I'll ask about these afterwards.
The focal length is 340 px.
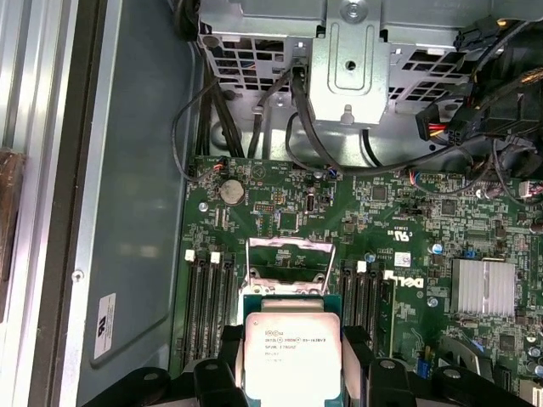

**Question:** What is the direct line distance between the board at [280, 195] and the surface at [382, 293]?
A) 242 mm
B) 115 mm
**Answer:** B

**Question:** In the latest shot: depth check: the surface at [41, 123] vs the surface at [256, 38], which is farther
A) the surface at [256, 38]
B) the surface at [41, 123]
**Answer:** B

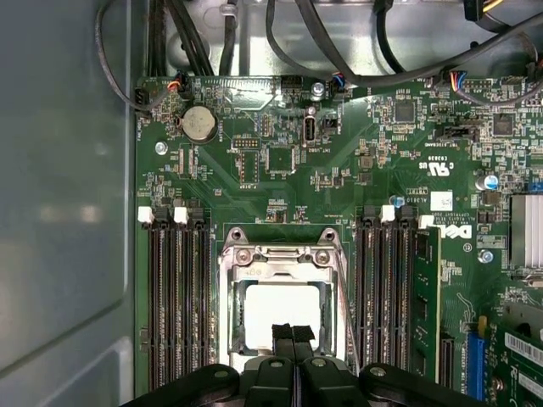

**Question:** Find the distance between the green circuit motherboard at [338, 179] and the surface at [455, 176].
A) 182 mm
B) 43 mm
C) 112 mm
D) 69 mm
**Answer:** D

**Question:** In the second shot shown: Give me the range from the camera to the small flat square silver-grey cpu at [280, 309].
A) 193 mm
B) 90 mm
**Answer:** A

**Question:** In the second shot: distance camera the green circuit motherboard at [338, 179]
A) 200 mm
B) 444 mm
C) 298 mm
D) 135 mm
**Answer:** A

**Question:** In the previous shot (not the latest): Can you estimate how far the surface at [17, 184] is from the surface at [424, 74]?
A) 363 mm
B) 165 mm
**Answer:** A

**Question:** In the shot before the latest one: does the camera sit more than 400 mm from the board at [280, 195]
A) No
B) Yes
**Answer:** A

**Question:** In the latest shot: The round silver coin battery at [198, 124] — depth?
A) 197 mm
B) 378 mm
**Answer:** A

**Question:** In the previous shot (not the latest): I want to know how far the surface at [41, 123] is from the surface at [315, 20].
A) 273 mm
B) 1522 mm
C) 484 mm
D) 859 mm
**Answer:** A

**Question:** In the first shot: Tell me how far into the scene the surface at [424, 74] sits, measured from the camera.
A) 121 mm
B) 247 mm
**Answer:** B

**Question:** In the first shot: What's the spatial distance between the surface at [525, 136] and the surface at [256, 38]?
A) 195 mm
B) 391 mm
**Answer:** A

